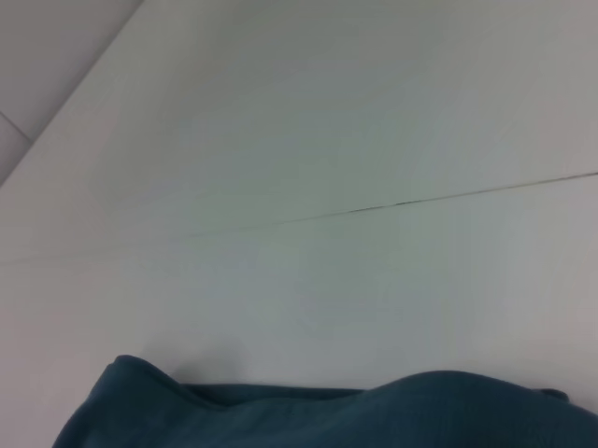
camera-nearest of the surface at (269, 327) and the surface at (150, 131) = the surface at (269, 327)
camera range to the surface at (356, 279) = 0.32 meters
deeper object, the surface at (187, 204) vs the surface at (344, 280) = the surface at (187, 204)
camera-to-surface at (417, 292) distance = 0.30 meters
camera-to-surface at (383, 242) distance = 0.33 meters
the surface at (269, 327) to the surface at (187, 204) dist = 0.18 meters
